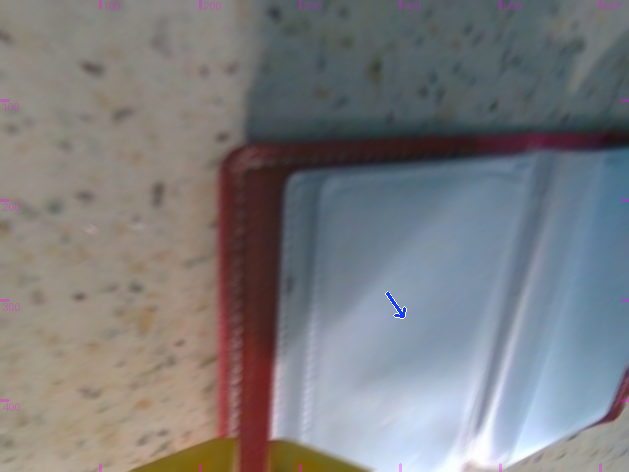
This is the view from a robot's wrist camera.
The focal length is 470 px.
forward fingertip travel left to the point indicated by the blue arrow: 2.4 centimetres
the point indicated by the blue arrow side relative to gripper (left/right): Right
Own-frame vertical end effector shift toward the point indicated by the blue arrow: Up
